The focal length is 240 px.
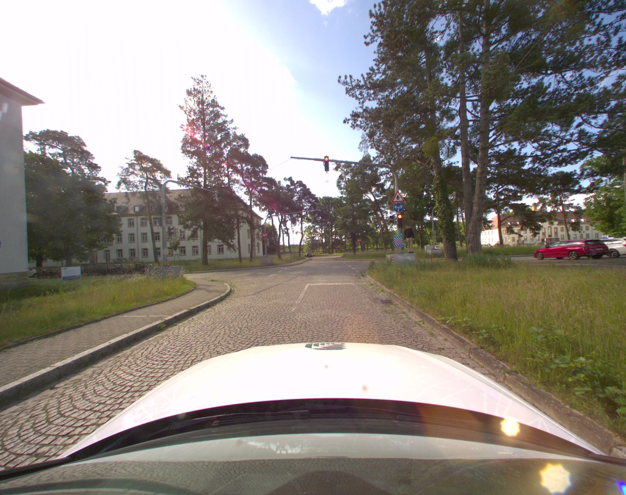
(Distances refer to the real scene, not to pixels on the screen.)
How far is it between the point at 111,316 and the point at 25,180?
17.3 meters

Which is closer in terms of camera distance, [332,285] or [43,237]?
[332,285]

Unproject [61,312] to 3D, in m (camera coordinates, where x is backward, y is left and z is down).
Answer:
(-6.08, 6.04, 1.54)

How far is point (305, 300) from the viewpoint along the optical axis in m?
7.42

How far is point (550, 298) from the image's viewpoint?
3476 mm

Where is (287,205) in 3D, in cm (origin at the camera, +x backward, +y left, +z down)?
(-3695, 380, -620)

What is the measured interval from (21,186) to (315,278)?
19.2m

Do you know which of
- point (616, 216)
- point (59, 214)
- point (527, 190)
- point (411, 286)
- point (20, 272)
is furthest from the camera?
point (616, 216)

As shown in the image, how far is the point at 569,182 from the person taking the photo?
13504 mm

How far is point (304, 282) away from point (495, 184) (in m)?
15.2

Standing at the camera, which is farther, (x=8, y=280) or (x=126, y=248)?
(x=126, y=248)

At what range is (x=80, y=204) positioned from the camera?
29.1 metres

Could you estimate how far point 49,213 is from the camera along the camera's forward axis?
30064 millimetres

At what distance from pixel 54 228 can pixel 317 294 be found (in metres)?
31.7

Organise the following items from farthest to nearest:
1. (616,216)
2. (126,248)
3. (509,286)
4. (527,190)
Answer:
(616,216), (126,248), (527,190), (509,286)

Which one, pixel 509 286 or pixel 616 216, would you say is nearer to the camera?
pixel 509 286

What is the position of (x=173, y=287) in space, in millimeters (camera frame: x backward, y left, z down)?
(-10475, 5869, 1660)

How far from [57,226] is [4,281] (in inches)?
573

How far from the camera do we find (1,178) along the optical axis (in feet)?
49.5

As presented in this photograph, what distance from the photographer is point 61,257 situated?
26961 mm

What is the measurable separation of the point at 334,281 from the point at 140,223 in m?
61.4

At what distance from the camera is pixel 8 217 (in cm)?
1531

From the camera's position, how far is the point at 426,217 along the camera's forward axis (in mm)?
44603
